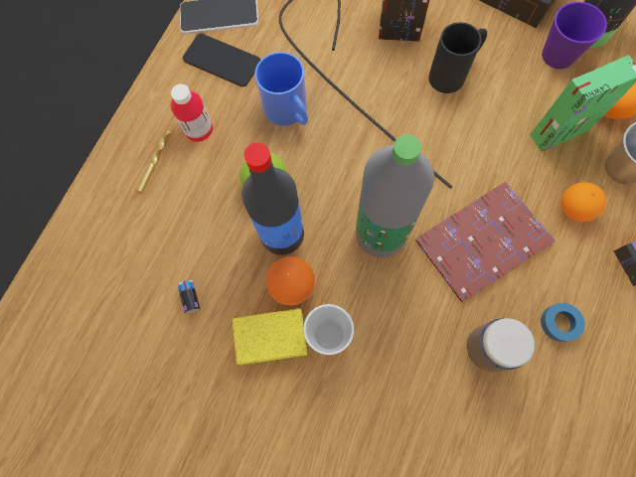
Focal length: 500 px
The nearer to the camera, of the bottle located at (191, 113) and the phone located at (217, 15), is the bottle.
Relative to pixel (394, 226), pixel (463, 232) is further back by sixteen centimetres.
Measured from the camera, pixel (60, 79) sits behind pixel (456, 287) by eighty-nine centimetres.
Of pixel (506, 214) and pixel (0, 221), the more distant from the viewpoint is pixel (0, 221).
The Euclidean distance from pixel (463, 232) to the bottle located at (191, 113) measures fifty centimetres.
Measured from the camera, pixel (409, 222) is sixty-eight centimetres away.
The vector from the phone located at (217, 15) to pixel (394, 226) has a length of sixty-one centimetres.
